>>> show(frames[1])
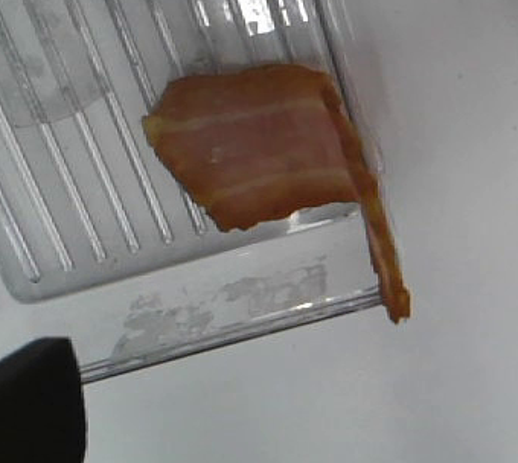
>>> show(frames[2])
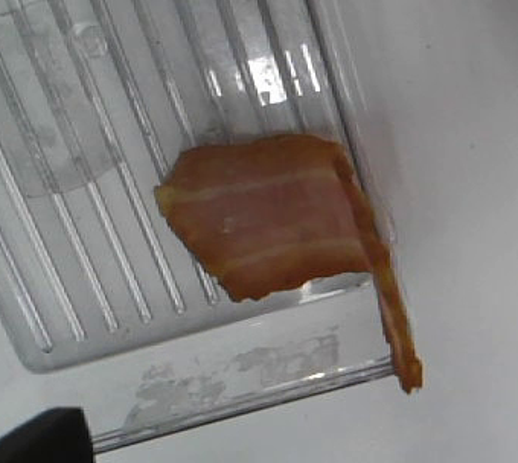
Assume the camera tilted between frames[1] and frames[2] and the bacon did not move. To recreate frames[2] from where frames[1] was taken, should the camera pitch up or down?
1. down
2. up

2

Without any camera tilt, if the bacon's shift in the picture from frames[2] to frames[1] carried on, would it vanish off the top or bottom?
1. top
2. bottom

1

